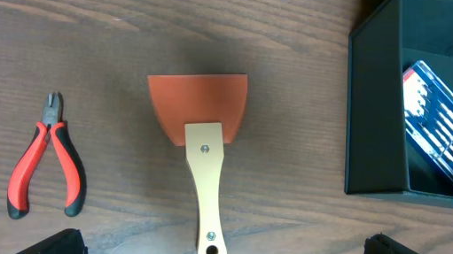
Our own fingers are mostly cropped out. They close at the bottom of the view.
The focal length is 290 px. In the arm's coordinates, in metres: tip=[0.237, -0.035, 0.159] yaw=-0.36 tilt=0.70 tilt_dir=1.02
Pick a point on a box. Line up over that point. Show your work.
Box: at (376, 119)
Where the gripper would land: (194, 225)
Gap right in the picture ≈ 0.155 m
Gap up in the picture ≈ 0.094 m
Picture right, in the arm's axes = (cos(yaw), sin(yaw)) = (cos(-0.36), sin(-0.36)) = (0.936, -0.352)
Picture up, in the arm's axes = (-sin(yaw), cos(yaw)) = (0.352, 0.936)
Move = gap right × picture right + gap up × picture up = 0.155 × (0.936, -0.352) + 0.094 × (0.352, 0.936) = (0.178, 0.033) m
New position = tip + move = (0.237, -0.035) + (0.178, 0.033) = (0.415, -0.002) m
Length of the move = √(0.178² + 0.033²) = 0.181 m
Lined up to begin with (within 0.02 m)? 0.181 ≥ 0.02, so no
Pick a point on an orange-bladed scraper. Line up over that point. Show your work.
Orange-bladed scraper: at (205, 155)
Where the gripper would land: (194, 225)
Gap right in the picture ≈ 0.007 m
Gap up in the picture ≈ 0.061 m
Picture right, in the arm's axes = (cos(yaw), sin(yaw)) = (cos(-0.36), sin(-0.36)) = (0.936, -0.352)
Picture up, in the arm's axes = (-sin(yaw), cos(yaw)) = (0.352, 0.936)
Move = gap right × picture right + gap up × picture up = 0.007 × (0.936, -0.352) + 0.061 × (0.352, 0.936) = (0.028, 0.055) m
New position = tip + move = (0.237, -0.035) + (0.028, 0.055) = (0.265, 0.020) m
Length of the move = √(0.028² + 0.055²) = 0.062 m
Lined up to begin with (within 0.02 m)? 0.062 ≥ 0.02, so no
